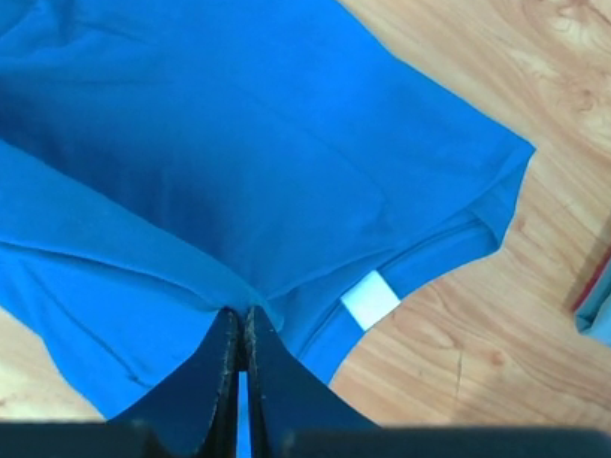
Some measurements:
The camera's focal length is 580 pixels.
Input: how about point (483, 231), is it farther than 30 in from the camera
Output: nope
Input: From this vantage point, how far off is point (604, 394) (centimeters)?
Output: 38.4 cm
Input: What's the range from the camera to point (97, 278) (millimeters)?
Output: 235 mm
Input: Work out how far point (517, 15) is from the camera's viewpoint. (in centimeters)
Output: 31.9 cm
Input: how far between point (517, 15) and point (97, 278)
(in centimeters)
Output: 25.4 cm
